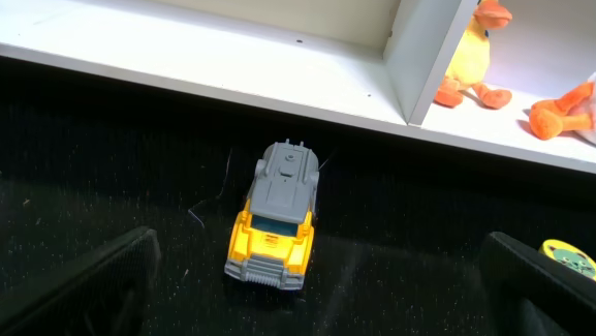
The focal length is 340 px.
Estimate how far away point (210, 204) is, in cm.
31.1
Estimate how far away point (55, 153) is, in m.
0.324
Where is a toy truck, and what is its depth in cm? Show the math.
Position in the image: (272, 231)
Endpoints: (262, 284), (292, 145)
Size in pixels = sqrt((292 - 262)^2 + (284 - 145)^2) = 142 px
True size: about 10.6 cm
Distance from the camera = focal length * true size / size in pixels = 340 * 10.6 / 142 = 25.4 cm
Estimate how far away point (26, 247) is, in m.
0.241
